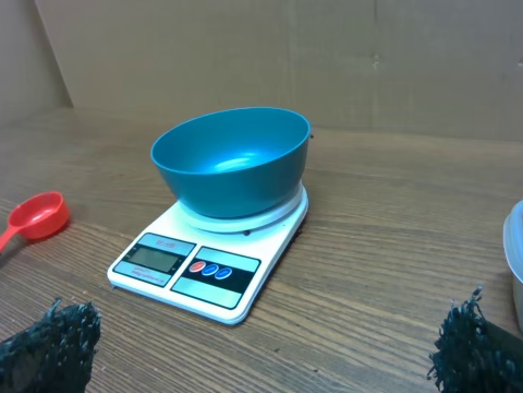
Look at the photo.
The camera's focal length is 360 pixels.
lateral correction for the bowl seen at (230, 156): Left: 57mm
fingertip plane to the display seen at (156, 260): 217mm
fingertip-to-red button seen at (199, 265) lateral offset: Left: 70mm
the display seen at (156, 260) lateral side vs the fingertips: Left
TCP to the bowl seen at (230, 156) along tool axis: 361mm
